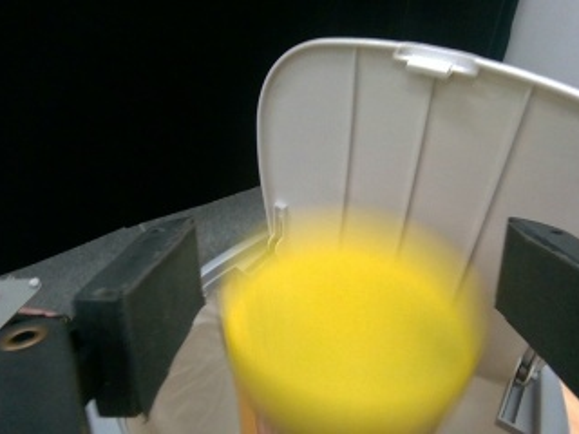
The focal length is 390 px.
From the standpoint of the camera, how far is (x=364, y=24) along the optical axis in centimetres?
102.3

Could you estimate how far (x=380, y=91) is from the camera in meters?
0.16

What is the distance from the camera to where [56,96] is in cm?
75.3

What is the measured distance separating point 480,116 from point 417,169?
0.03 m

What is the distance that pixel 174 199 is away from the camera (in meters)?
1.01

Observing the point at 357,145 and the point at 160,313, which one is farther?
the point at 357,145

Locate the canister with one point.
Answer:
(351,340)

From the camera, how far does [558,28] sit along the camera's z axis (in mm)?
1309

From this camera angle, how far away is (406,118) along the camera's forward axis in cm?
15.6

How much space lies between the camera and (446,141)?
150 millimetres

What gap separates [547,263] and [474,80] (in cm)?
8.0

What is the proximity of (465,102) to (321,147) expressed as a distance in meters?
0.07

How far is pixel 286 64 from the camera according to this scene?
0.18 meters

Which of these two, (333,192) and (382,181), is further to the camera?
(333,192)

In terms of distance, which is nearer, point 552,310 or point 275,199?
point 552,310

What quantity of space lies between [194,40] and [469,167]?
79.8cm

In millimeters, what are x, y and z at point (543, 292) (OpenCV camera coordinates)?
(54, 16, 79)

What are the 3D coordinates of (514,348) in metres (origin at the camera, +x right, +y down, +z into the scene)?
(0.103, 0.060, 0.172)
